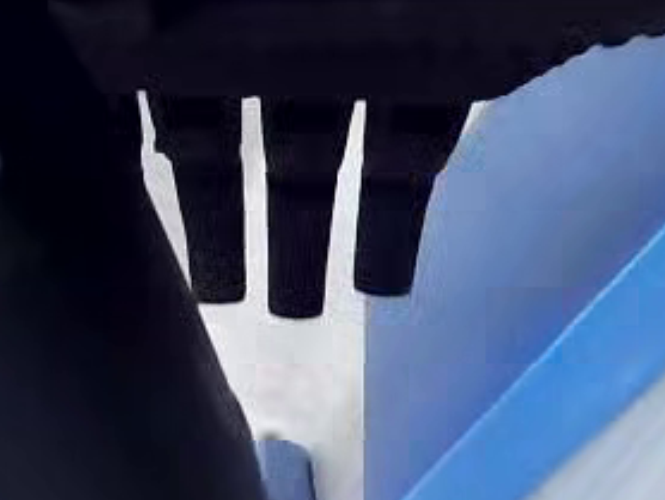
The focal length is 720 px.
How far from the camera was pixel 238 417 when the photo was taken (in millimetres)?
74

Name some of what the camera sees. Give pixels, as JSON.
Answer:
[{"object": "blue folder", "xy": [639, 226]}]

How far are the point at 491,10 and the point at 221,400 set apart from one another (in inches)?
1.69

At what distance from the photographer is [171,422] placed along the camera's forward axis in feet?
0.206

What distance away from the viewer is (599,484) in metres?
0.256

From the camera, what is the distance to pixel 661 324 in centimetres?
24.9

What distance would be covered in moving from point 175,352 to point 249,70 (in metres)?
0.028

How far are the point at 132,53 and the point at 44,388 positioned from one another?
30 mm

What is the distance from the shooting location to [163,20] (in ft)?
0.196

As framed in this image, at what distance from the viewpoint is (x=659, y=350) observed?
253 millimetres

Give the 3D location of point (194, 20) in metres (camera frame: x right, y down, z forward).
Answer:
(-0.012, -0.019, 0.060)

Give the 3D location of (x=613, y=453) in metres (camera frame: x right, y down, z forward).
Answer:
(0.096, 0.070, 0.257)

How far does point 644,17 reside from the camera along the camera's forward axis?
2.55 inches

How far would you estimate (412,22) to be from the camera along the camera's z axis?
6.4 centimetres
